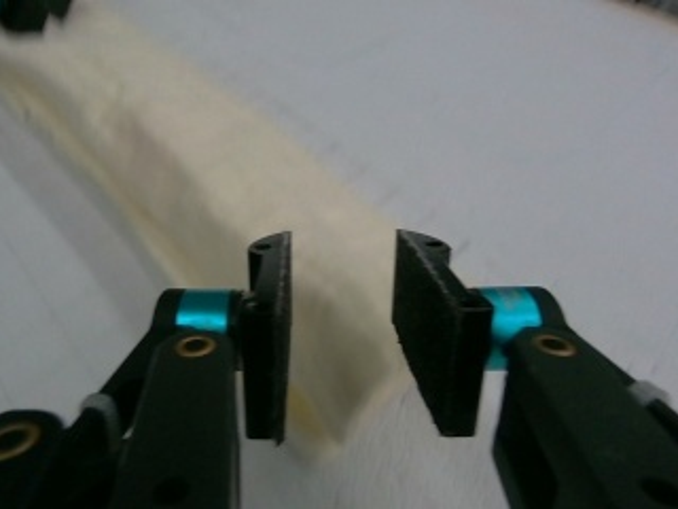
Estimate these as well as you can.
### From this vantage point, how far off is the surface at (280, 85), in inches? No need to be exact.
about 9 inches

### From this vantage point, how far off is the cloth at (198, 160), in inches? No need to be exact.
about 7 inches

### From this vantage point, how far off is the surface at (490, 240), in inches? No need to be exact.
about 7 inches

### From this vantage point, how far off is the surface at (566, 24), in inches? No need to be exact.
about 12 inches

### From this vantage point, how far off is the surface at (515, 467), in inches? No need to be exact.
about 3 inches

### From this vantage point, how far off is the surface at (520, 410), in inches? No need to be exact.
about 3 inches

